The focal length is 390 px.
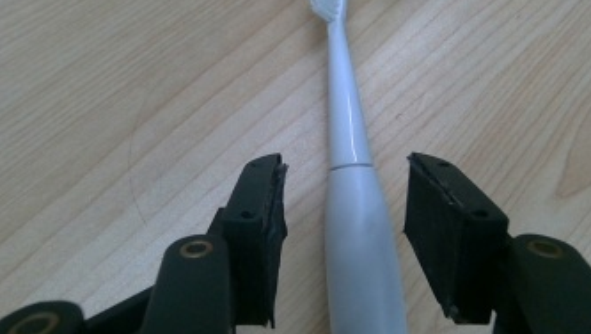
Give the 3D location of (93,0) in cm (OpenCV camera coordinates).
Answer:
(-8.5, -7.0, 16.3)

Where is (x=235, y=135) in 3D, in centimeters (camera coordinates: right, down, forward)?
(-2.4, -1.2, 15.2)

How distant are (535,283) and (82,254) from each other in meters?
0.144

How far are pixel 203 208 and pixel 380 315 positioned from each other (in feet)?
0.242

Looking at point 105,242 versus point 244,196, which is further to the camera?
point 105,242

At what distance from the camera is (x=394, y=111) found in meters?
0.153

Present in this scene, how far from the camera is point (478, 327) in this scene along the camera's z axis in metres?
0.137

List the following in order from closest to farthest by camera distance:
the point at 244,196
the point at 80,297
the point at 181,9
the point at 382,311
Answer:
the point at 244,196 → the point at 382,311 → the point at 80,297 → the point at 181,9

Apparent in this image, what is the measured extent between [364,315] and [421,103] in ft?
0.277

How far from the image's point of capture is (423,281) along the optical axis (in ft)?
0.462

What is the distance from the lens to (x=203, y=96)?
0.155 meters

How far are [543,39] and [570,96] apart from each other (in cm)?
2.7

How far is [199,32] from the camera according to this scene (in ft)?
0.526

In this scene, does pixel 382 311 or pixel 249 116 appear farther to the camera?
pixel 249 116

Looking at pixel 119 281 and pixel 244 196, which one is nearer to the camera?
pixel 244 196

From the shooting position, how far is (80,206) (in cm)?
14.7

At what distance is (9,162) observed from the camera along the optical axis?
0.151 meters

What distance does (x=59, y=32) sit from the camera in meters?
0.161

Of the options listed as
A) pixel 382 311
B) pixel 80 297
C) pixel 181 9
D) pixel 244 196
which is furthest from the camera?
pixel 181 9

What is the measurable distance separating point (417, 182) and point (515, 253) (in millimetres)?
30

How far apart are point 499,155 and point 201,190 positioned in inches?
4.61

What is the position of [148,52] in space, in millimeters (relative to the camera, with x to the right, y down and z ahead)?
(-60, -47, 159)

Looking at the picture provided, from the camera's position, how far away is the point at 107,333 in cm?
6.5
